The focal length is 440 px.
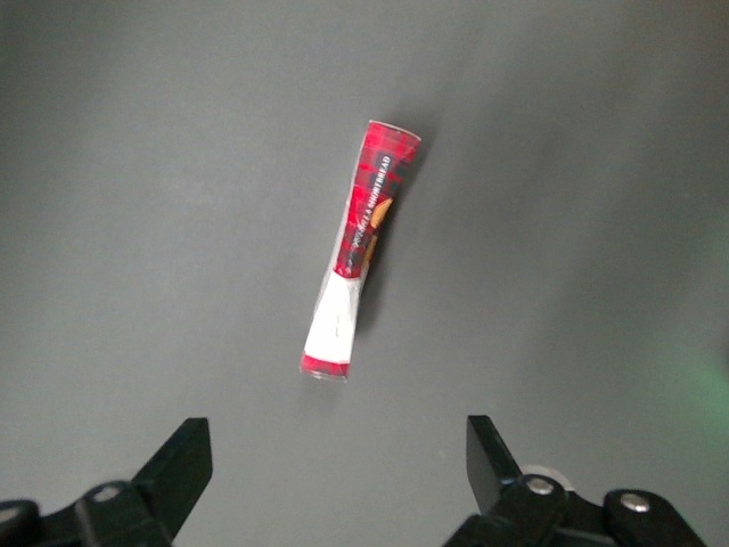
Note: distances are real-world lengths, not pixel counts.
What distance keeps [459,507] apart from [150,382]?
0.391m

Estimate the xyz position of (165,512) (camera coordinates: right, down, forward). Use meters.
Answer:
(-0.054, 0.062, 0.117)

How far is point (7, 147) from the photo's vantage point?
0.405 m

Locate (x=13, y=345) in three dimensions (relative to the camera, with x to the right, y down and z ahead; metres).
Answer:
(-0.364, 0.068, 0.451)

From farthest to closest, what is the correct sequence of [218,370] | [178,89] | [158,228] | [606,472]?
[606,472], [218,370], [158,228], [178,89]

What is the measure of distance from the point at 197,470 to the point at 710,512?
0.701 m

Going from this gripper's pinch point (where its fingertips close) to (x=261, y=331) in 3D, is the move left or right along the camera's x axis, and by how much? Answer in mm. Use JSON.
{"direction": "left", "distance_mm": 100}

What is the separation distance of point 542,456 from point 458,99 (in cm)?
41.9

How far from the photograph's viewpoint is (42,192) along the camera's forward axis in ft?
1.367

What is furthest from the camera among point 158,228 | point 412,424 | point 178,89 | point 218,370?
point 412,424

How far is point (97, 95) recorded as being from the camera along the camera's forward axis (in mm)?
400

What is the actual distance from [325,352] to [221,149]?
0.715 feet

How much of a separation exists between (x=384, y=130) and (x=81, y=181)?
0.980 ft

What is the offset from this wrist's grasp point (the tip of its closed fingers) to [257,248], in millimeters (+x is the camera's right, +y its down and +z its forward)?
(-98, -83, 280)

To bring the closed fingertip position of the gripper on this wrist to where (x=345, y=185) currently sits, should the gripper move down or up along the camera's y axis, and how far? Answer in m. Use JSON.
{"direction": "up", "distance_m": 0.145}

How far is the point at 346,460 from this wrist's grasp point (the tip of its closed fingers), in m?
0.383

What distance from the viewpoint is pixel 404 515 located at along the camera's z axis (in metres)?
0.538

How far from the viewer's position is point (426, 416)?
0.505 m

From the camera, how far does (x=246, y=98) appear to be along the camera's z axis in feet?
1.341

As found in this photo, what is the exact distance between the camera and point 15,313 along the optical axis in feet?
1.454

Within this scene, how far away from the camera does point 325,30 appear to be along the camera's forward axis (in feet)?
1.309

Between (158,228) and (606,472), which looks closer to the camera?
(158,228)

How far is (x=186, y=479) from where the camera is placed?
13.0 centimetres

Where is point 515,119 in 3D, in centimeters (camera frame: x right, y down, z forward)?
(14.4, -15.7, 43.0)

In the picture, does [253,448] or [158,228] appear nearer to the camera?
[158,228]

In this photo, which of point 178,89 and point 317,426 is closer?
point 178,89

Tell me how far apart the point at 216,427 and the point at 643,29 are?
0.593 meters
